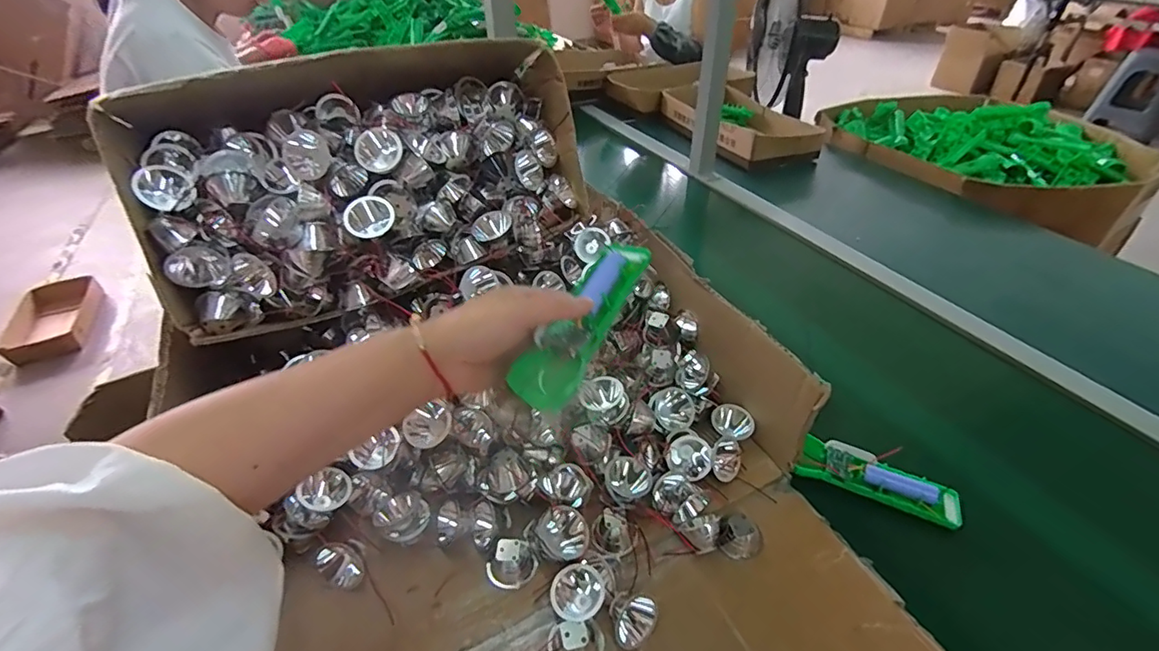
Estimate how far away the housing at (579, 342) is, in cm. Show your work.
Edge pixels: (647, 248), (525, 402)
Actual size ≈ 14.7 cm
Size in the image = √((647 − 525)² + (402 − 248)²) = 196 px
Focal length ≈ 520 px
Distance = focal length × actual size / size in the image = 520 × 14.7 / 196 = 39.0 cm
